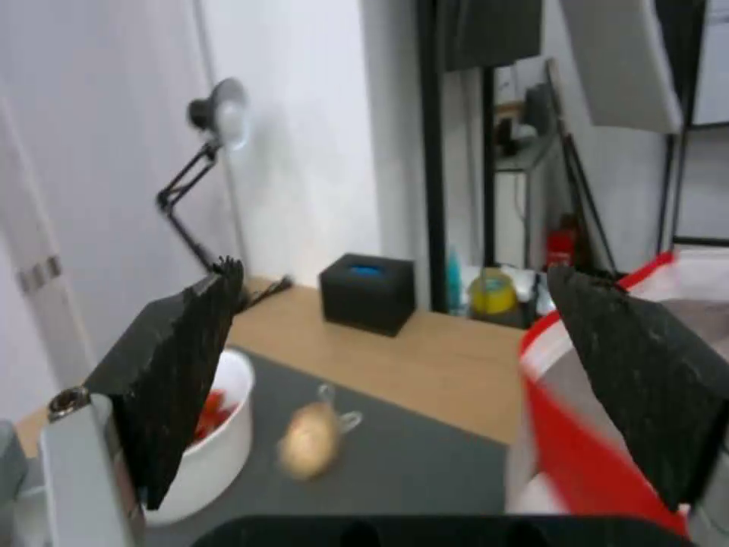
The actual distance between the surface at <699, 321> and the surface at <692, 389> is close to 24.7 cm.
Of the pair the surface at <407, 77> and the surface at <699, 321>, the one farther out is the surface at <407, 77>.
The distance between the lens and the surface at <365, 388> is 70.3 cm.
Of the surface at <474, 289> and the surface at <528, 189>, the camera is farther from the surface at <528, 189>.
Relative to the camera, the surface at <418, 461> is deeper than the surface at <692, 389> by 47.2 cm.
The Euclidean distance from the surface at <407, 77> to the surface at <365, 388> measures 60.0 cm.
